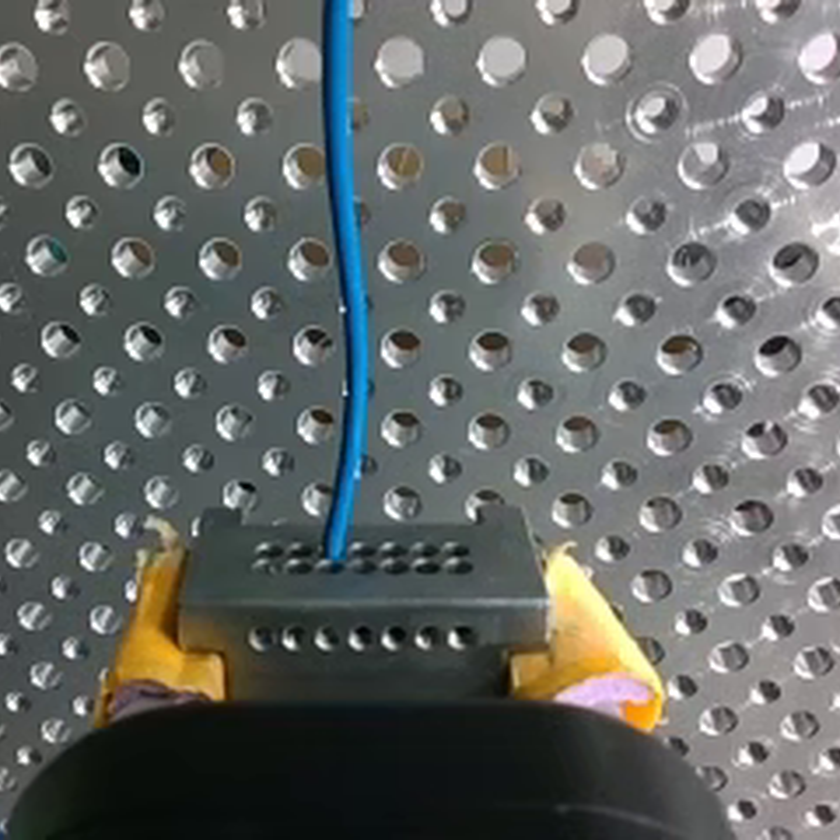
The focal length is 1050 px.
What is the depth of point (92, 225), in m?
0.234
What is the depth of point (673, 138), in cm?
20.9
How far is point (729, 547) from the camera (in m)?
0.249
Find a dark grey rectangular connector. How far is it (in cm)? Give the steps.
Location: (397, 621)
Edges: (179, 607), (547, 602)
Size in the image = √((547 - 179)² + (607 - 602)²) = 368 px
Actual size ≈ 4.3 cm
Distance from the camera = focal length × actual size / size in the image = 1050 × 4.3 / 368 = 12.3 cm
